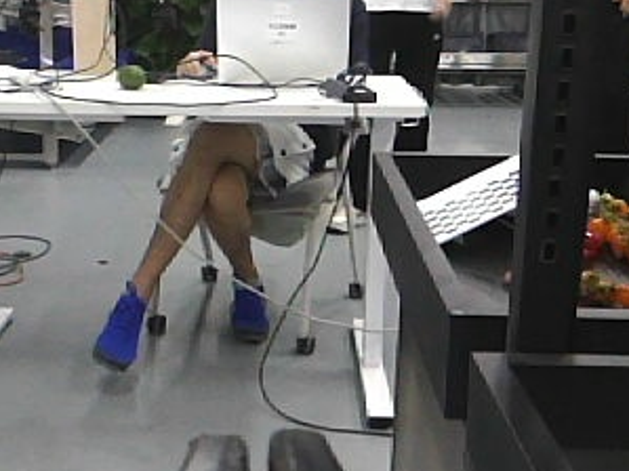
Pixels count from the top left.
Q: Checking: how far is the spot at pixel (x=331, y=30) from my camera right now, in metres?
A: 2.61 meters
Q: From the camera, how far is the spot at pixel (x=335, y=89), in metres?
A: 2.46 meters
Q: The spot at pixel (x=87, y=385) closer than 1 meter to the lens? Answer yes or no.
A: no
